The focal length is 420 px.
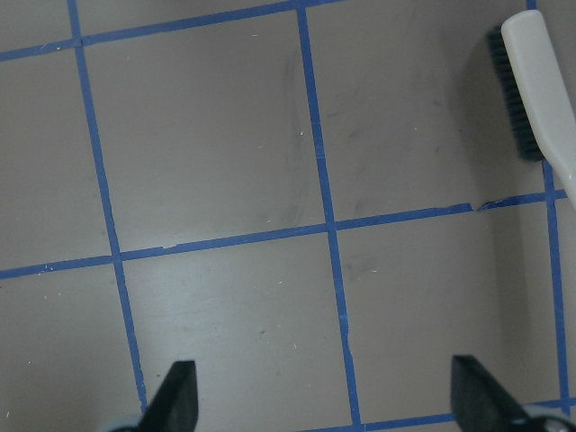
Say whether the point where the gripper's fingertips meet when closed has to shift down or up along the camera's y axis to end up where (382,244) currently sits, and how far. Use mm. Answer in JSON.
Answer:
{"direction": "up", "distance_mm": 28}

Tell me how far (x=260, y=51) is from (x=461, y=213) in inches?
10.93

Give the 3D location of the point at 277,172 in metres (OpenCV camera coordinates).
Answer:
(-0.013, -0.050, 0.457)

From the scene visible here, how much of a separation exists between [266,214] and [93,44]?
10.30 inches

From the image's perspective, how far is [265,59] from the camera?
0.444m

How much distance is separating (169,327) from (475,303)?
34.7 cm

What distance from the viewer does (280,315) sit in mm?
474

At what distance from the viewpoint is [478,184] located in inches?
17.72

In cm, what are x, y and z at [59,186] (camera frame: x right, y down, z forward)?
(-25.7, -3.5, 46.6)

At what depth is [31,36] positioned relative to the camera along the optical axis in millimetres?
449

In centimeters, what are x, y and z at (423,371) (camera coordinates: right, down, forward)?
(15.3, 17.5, 47.5)

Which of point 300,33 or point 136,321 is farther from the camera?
point 136,321

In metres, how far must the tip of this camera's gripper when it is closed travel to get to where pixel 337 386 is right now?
0.351

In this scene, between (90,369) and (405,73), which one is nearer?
(405,73)

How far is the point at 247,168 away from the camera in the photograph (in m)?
0.457

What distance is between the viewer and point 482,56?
435 mm

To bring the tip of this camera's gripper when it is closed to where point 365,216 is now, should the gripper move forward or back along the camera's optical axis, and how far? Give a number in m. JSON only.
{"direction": "forward", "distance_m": 0.298}

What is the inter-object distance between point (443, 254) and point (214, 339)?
0.275 meters

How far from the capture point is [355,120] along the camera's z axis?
448mm

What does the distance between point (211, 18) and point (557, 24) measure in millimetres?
360

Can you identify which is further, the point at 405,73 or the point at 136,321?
the point at 136,321

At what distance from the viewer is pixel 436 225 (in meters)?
0.457

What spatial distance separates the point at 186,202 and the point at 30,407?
31.7 centimetres

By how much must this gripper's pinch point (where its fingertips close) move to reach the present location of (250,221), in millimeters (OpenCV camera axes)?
(-55, -53, 303)

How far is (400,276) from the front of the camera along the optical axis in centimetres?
46.4
